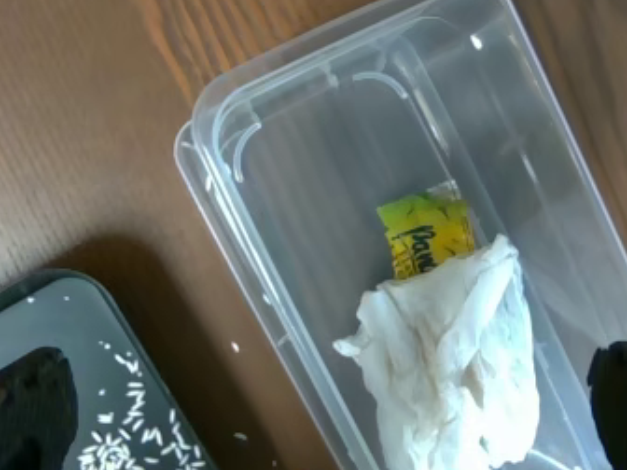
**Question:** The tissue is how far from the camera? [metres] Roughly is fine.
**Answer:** 0.30 m

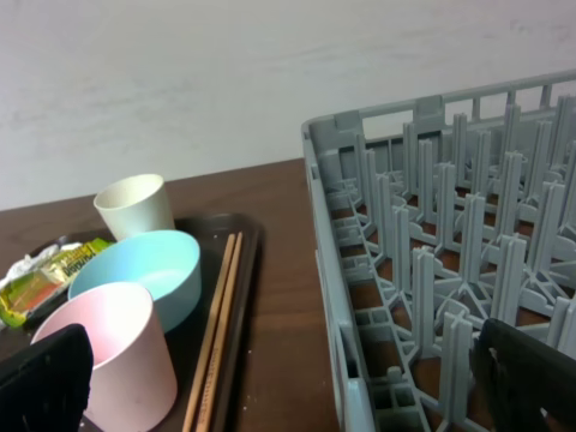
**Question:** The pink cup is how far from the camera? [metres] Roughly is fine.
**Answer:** 0.23 m

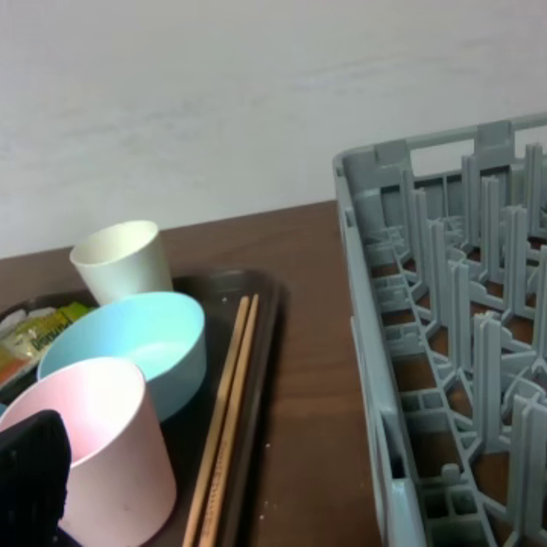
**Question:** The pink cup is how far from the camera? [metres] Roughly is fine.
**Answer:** 0.23 m

